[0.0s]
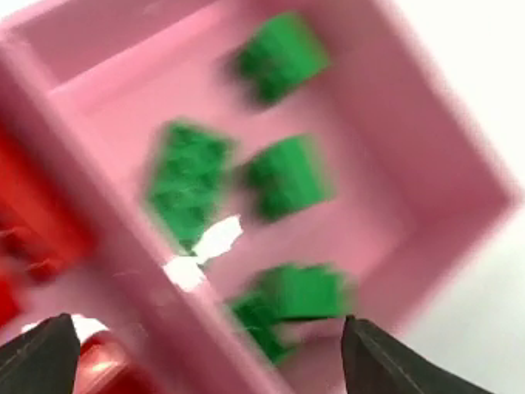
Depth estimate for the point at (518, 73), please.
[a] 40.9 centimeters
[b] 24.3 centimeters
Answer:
a
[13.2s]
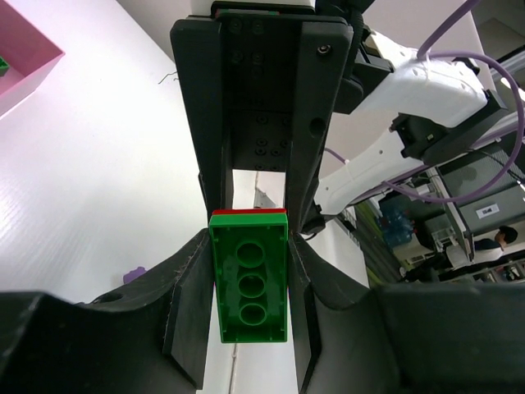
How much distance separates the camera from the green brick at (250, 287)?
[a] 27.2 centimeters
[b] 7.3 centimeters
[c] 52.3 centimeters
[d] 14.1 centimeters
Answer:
d
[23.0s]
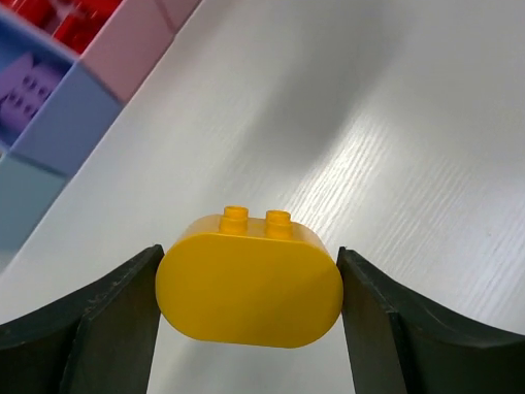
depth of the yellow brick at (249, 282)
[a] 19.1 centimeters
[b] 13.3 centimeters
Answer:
b
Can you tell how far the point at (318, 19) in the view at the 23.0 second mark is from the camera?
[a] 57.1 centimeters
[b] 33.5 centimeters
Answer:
b
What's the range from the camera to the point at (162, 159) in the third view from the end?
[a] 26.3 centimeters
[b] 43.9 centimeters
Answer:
a
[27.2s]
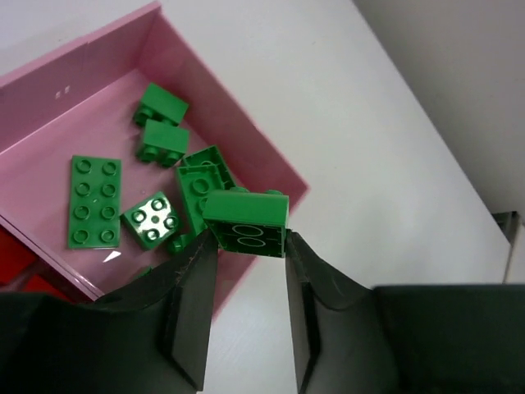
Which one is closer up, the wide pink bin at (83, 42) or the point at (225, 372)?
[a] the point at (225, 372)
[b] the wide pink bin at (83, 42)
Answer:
b
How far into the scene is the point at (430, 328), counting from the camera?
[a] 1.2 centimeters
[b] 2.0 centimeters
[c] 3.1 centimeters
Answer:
c
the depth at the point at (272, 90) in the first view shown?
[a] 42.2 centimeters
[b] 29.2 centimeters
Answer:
b
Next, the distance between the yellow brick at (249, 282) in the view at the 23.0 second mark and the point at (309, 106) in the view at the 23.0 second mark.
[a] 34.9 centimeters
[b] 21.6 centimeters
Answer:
b
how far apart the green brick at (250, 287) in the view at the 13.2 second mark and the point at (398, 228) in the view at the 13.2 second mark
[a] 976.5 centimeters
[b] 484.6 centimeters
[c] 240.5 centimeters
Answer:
b
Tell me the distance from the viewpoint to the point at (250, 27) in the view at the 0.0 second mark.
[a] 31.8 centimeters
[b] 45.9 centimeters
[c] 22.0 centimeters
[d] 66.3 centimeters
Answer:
a
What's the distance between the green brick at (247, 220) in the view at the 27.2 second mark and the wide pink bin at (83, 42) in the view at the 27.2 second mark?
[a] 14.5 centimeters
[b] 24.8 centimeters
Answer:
a
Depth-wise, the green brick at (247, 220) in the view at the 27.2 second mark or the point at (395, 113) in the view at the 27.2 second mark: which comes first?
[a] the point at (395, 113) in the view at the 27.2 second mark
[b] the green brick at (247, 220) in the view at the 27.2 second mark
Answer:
b
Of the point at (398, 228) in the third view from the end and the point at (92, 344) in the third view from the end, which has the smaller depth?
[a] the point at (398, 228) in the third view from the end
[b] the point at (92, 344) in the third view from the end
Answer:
b
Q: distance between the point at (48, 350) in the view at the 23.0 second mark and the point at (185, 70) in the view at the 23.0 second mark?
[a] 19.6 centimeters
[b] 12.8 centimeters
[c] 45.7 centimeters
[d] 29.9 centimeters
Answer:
d
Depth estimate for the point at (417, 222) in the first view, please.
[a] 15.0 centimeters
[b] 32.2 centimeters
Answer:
b
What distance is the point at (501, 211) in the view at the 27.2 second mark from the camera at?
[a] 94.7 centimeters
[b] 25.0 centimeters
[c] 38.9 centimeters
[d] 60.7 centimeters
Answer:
d
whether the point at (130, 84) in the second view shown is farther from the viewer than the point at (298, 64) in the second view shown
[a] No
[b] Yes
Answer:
b
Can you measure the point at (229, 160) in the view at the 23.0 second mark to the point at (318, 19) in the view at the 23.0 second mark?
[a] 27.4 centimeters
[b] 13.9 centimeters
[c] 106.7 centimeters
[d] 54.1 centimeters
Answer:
b
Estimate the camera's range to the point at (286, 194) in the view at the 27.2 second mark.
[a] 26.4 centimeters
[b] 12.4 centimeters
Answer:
a
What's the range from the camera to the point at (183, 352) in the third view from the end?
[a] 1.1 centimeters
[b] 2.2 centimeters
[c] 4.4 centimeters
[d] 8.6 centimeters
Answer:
d
